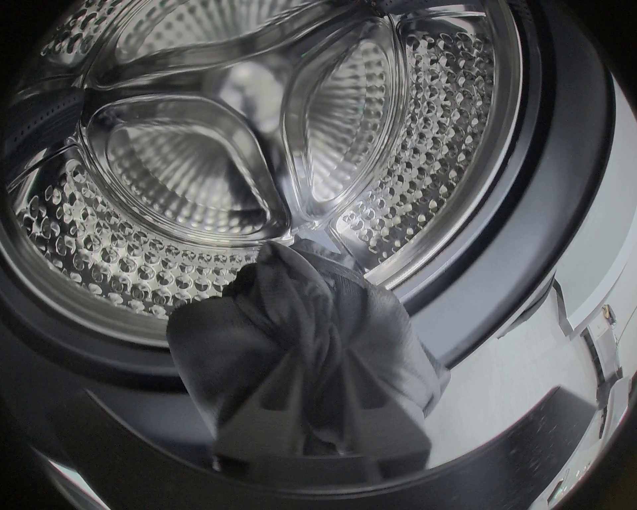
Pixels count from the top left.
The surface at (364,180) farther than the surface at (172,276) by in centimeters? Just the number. 10.4
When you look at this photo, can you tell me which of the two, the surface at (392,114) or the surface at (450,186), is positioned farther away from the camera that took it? surface at (392,114)
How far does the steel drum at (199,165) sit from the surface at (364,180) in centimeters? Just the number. 27.0
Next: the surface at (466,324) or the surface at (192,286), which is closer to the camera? surface at (466,324)
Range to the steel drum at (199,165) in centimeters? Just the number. 19.3
